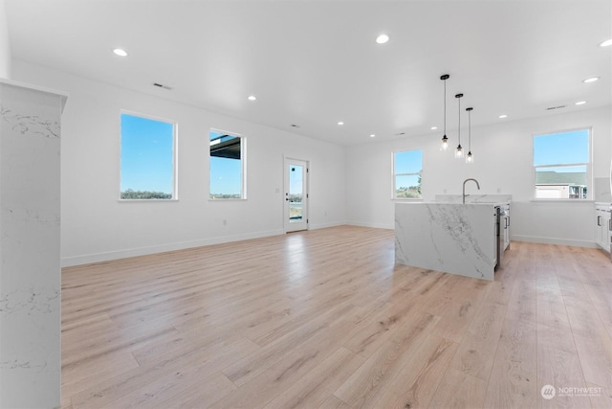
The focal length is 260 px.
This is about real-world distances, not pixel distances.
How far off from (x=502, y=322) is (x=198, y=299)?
107 inches

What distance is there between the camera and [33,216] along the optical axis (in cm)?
108

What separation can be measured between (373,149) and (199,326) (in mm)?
7718

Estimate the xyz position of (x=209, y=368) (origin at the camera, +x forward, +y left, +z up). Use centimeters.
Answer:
(155, 57, -97)

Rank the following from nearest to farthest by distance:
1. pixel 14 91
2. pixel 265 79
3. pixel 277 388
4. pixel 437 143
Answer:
pixel 14 91
pixel 277 388
pixel 265 79
pixel 437 143

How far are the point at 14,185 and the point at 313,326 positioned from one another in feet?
6.22

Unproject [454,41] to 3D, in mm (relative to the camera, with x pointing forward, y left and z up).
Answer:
(2967, -1699, 1857)

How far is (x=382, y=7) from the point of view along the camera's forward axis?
2.43 meters

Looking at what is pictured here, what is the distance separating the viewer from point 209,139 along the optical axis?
5.50m

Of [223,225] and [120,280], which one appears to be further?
[223,225]

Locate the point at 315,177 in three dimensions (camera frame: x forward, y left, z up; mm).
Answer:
(8172, -286, 843)

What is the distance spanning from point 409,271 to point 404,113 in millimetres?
3611

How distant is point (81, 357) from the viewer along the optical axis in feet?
5.39

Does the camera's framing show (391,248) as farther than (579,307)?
Yes

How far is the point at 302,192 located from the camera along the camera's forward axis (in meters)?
7.85

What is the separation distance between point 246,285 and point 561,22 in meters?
4.29

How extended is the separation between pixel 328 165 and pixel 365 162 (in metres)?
1.28

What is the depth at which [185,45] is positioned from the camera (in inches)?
121

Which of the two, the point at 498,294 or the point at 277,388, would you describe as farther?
the point at 498,294

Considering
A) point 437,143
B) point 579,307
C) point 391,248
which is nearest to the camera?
point 579,307

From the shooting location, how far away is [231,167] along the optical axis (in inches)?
238

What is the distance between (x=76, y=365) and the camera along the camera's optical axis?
61.6 inches

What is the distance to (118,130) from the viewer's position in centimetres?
430
